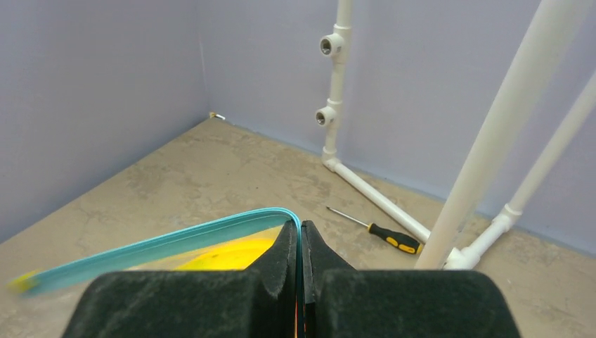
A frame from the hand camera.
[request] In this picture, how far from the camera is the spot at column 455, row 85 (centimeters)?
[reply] About 57.3 cm from the camera.
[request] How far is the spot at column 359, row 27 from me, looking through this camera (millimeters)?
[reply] Looks like 605 mm.
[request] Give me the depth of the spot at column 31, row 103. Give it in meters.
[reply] It's 0.534 m away.
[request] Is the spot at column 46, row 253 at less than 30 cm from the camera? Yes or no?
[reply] no
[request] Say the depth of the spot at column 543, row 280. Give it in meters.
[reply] Depth: 0.543 m.
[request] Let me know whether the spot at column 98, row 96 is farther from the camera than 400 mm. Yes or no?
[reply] yes
